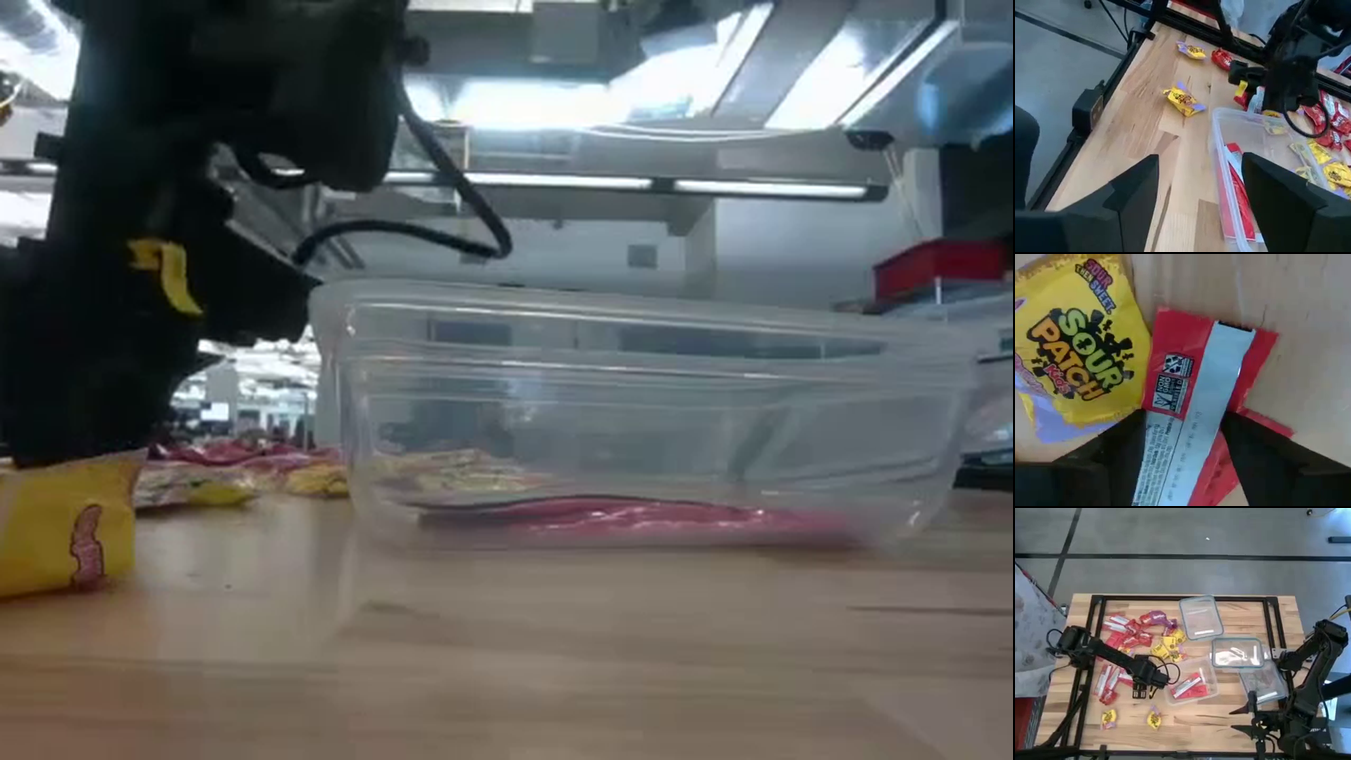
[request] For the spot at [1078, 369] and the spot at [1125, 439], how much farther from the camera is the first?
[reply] 0.8 in
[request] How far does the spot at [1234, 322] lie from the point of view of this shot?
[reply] 3.4 in
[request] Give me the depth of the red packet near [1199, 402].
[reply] 4.0 in
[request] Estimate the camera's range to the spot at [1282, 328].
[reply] 3.4 in
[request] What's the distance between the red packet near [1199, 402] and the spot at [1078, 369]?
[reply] 2.2 in
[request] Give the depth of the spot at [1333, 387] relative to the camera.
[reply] 3.9 in
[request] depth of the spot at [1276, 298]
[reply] 3.2 in
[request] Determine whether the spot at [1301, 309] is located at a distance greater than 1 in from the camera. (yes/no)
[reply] yes
